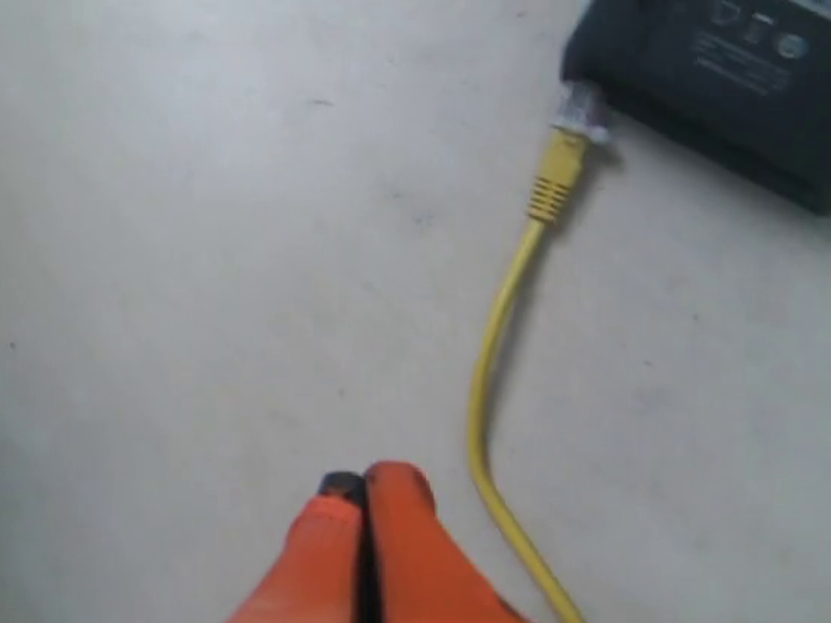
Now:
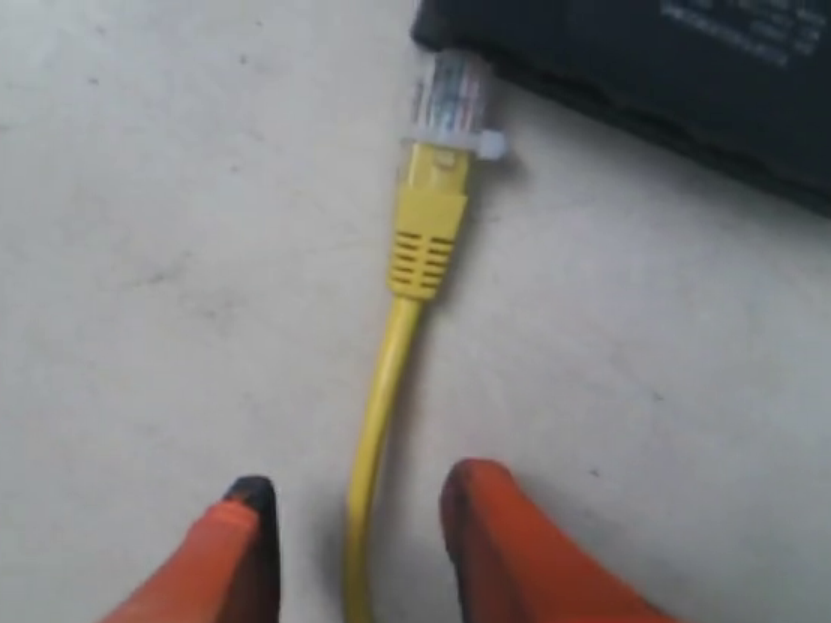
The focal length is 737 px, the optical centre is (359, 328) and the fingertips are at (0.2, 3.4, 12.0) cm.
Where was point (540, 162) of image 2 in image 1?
[632, 158]
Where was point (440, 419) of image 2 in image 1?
[547, 308]
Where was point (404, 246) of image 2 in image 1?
[539, 186]
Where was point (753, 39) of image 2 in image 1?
[748, 80]
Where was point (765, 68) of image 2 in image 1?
[756, 95]
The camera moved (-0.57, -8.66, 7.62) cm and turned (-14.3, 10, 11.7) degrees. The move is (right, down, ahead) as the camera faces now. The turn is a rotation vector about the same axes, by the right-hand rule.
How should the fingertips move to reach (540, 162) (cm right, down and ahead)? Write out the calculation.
In image 1: (632, 158)
Lens distortion: small
Corrected for the turn = (632, 158) rotated by (14.3, -10, -11.7) degrees = (453, -82)
Shift in y = -82 − 162 = -244 px
Pixels from centre = -82 − 328 = -410 px
Depth = (focal length × move down − pixels from centre × move ahead) ÷ shift = (737 × (-8.66) − (-410) × 7.62) ÷ (-244) = (-6382.42 − (-3124.2)) ÷ (-244) = -3258.22 ÷ (-244) = 13.4 cm
Right of the camera = (x − centre x) × depth ÷ focal length = (540 − 359) × 13.4 ÷ 737 = 3.3 cm
Down from the camera = (y − centre y) × depth ÷ focal length = (162 − 328) × 13.4 ÷ 737 = -3.0 cm
Offset = (right, down, depth) − fingertips = (3.3, -3.0, 13.4) − (0.2, 3.4, 12.0) = (3.1, -6.4, 1.4) cm
Would the fingertips close on that exact spot? no
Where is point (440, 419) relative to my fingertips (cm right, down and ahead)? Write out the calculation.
In image 1: (547, 308)
Lens distortion: small
Corrected for the turn = (547, 308) rotated by (14.3, -10, -11.7) degrees = (393, 97)
Shift in y = 97 − 419 = -322 px
Pixels from centre = 97 − 328 = -231 px
Depth = (focal length × move down − pixels from centre × move ahead) ÷ shift = (737 × (-8.66) − (-231) × 7.62) ÷ (-322) = (-6382.42 − (-1760.22)) ÷ (-322) = -4622.2 ÷ (-322) = 14.4 cm
Right of the camera = (x − centre x) × depth ÷ focal length = (440 − 359) × 14.4 ÷ 737 = 1.6 cm
Down from the camera = (y − centre y) × depth ÷ focal length = (419 − 328) × 14.4 ÷ 737 = 1.8 cm
Offset = (right, down, depth) − fingertips = (1.6, 1.8, 14.4) − (0.2, 3.4, 12.0) = (1.4, -1.6, 2.4) cm
Would the fingertips close on that exact spot? no
